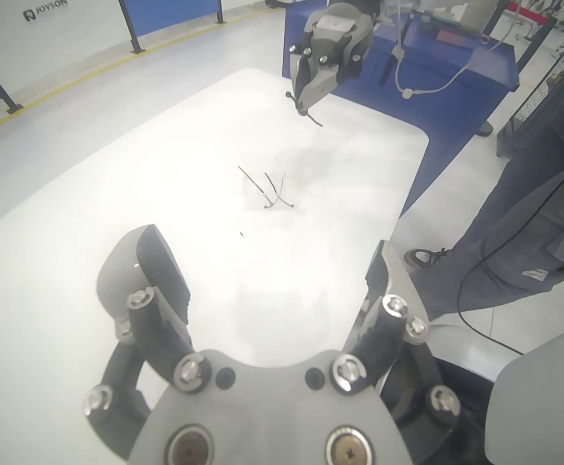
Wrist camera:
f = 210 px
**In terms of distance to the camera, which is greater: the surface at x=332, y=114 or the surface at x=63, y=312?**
the surface at x=332, y=114

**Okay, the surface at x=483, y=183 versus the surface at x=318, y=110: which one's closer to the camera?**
the surface at x=318, y=110

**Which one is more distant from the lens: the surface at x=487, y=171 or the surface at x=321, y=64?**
the surface at x=487, y=171

